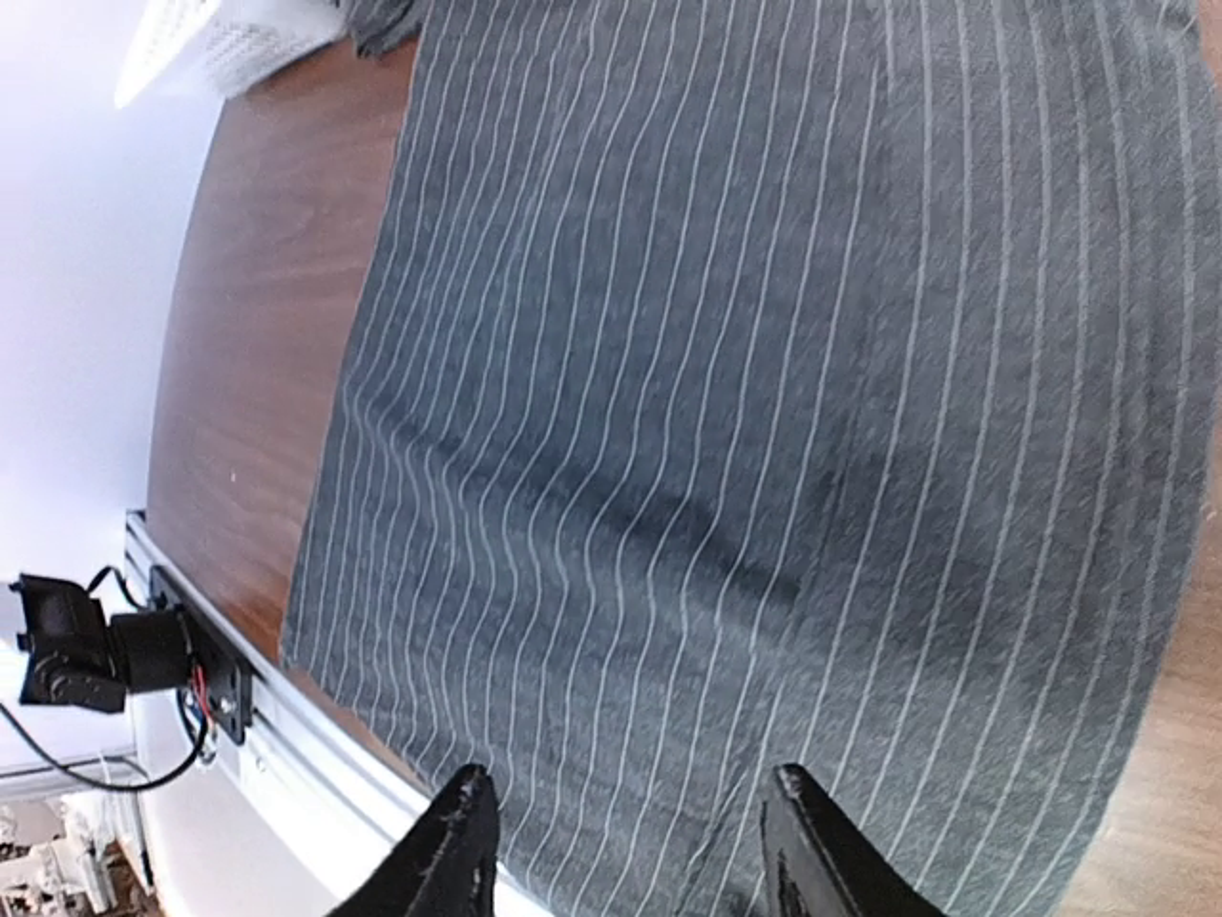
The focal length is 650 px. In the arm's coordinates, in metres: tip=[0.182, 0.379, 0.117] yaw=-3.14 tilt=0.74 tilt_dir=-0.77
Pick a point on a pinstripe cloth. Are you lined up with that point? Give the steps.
Pinstripe cloth: pixel (774, 405)
Where the gripper would land if lowered vertically: (816, 666)
Offset right in the image ~ -0.012 m
Offset up in the image ~ 0.075 m
Image right, in the arm's axes = (cos(yaw), sin(yaw)) = (cos(-3.14), sin(-3.14)) = (-1.000, -0.002)
Image up, in the arm's axes = (-sin(yaw), cos(yaw)) = (0.002, -1.000)
Move = offset right * image right + offset up * image up = -0.012 * (-1.000, -0.002) + 0.075 * (0.002, -1.000) = (0.012, -0.075) m
New position = tip + move = (0.182, 0.379) + (0.012, -0.075) = (0.194, 0.304) m
Length of the move = sqrt(0.012**2 + (-0.075)**2) = 0.076 m
Lined up (within 0.02 m)? 0.076 >= 0.02, so no
